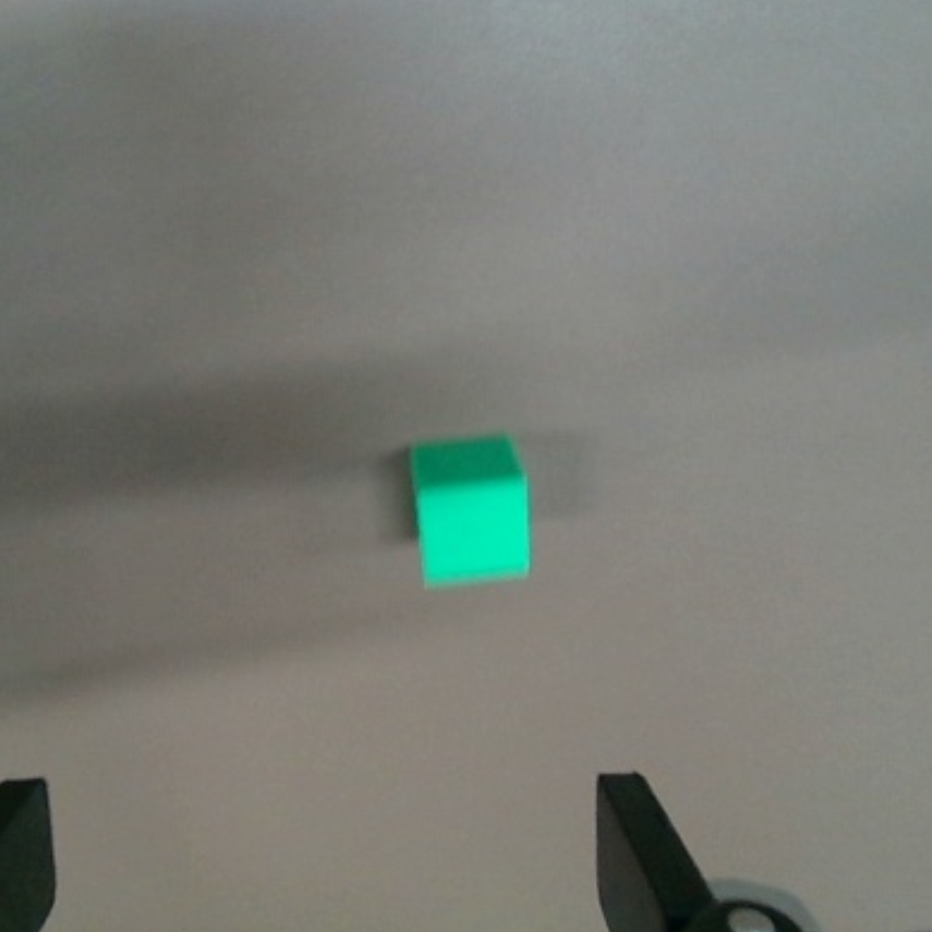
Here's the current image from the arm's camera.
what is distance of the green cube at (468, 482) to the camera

Estimated at 11.9 inches.

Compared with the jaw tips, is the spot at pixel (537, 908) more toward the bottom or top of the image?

The spot at pixel (537, 908) is closer to the bottom edge than the jaw tips.

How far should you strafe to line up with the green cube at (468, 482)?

Should be 1.5 inches right.

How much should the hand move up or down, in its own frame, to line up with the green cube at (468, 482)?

Nudge it 1.3 inches up.

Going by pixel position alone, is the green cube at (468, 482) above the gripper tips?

Yes.

